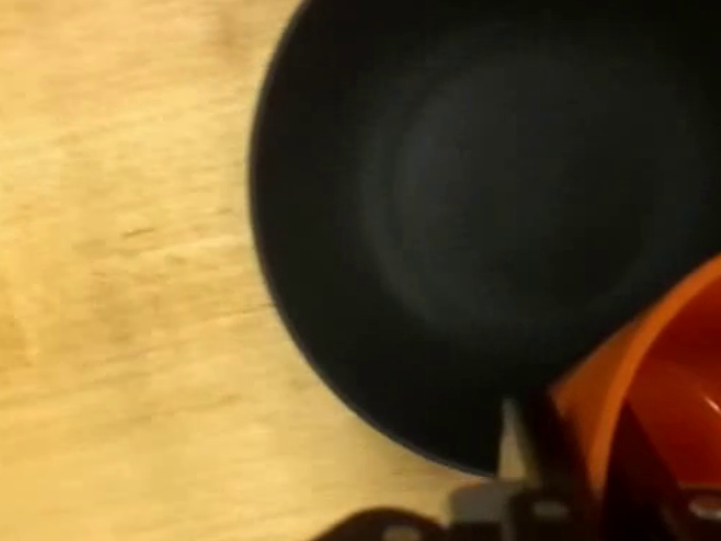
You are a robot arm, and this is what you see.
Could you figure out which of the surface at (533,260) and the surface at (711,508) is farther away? the surface at (533,260)
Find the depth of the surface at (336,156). ~33.7 cm
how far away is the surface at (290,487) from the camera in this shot ~37.3 cm
